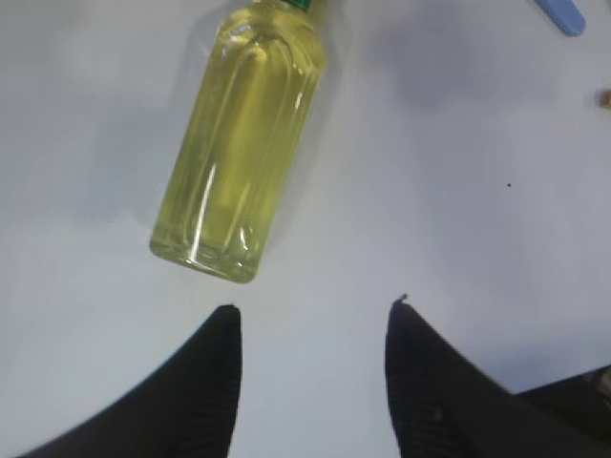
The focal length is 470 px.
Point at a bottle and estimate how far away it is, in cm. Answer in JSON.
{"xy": [268, 59], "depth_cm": 24.2}
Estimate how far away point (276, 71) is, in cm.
24.3
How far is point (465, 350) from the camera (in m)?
0.317
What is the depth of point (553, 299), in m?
0.318
